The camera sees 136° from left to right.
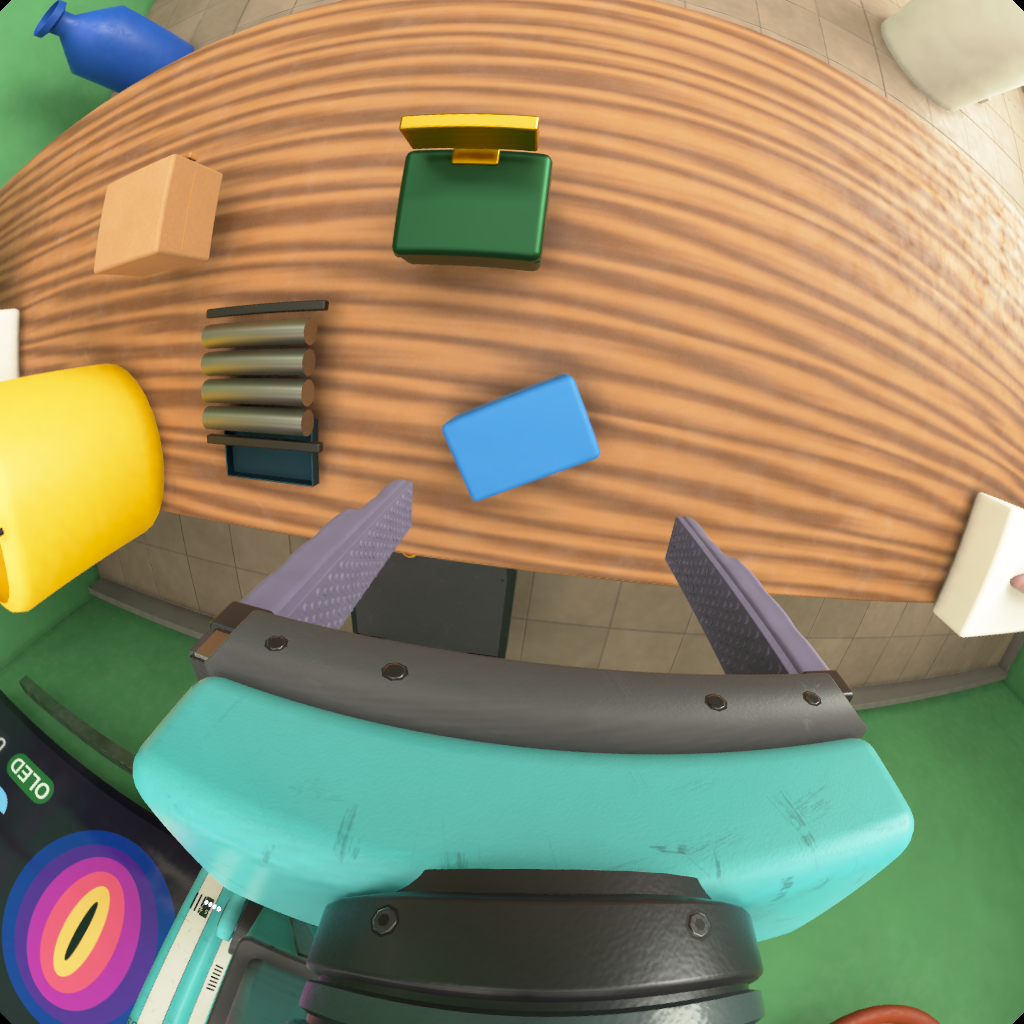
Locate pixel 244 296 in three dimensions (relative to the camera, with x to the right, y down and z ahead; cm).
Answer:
(-39.5, -31.8, 49.7)

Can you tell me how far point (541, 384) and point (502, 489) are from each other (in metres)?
0.13

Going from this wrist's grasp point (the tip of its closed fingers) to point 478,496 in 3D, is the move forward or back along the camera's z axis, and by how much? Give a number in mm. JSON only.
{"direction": "forward", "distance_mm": 292}

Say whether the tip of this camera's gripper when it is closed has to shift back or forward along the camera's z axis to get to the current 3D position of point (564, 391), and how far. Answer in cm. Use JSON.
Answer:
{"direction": "forward", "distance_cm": 24.4}

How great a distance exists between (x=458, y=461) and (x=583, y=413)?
15.0 centimetres

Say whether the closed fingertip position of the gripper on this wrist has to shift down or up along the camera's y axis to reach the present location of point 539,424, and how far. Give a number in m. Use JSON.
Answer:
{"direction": "up", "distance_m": 0.100}

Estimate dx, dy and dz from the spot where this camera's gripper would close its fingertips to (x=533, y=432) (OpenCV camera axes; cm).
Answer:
(0.9, -9.2, 26.2)

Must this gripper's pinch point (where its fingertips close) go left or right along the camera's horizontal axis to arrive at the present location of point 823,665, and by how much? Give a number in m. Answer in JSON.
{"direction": "right", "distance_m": 0.072}

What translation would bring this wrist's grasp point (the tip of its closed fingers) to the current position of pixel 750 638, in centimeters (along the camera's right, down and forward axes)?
(5.9, 3.5, -9.2)

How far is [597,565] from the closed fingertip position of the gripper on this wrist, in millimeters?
422

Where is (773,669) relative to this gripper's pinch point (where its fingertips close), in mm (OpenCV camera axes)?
(58, 39, -108)

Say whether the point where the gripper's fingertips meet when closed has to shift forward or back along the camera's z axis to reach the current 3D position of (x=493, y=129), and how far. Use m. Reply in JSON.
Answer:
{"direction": "forward", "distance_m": 0.075}

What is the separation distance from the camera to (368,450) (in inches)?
22.46

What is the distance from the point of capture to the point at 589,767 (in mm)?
54

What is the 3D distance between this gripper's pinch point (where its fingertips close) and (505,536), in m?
0.40

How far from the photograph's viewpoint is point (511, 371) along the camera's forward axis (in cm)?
52.3

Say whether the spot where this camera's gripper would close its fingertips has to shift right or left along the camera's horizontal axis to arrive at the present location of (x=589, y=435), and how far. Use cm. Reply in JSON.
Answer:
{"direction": "right", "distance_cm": 7.1}

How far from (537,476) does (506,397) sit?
97mm

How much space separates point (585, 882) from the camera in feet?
0.11

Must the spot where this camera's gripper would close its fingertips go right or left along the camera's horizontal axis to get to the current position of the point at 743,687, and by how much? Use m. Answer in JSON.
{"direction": "right", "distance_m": 0.031}
